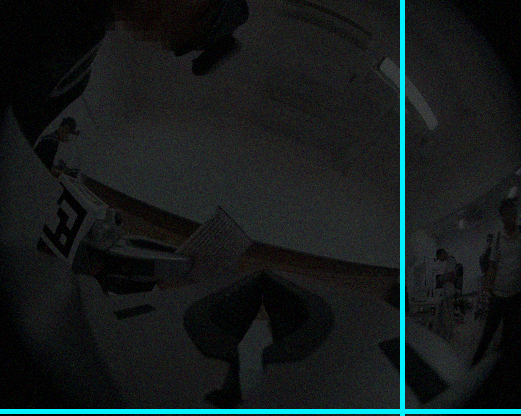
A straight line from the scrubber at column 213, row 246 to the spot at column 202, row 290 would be 0.11 m long.
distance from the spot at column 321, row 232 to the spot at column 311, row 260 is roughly 0.33 m
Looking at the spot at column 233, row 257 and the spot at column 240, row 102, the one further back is the spot at column 240, row 102.
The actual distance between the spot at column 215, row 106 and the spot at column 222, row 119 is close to 0.25 m.
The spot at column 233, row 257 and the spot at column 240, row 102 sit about 2.01 m from each other.
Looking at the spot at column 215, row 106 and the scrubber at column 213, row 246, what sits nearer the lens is the scrubber at column 213, row 246.
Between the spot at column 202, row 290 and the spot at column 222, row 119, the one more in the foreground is the spot at column 202, row 290.
